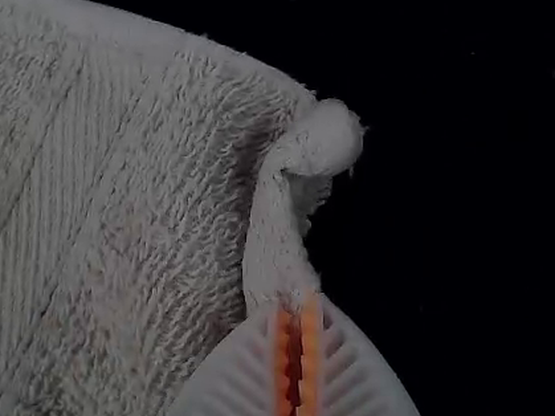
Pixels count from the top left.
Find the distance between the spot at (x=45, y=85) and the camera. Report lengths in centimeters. ~13.7 cm.
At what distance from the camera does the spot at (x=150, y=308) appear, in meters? ~0.122 m.
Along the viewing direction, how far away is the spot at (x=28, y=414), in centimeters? ~12.0 cm.
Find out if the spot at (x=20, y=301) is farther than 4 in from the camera Yes.
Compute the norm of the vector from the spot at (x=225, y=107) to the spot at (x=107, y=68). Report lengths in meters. ~0.026 m.
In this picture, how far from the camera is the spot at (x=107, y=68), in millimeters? ~136 mm.
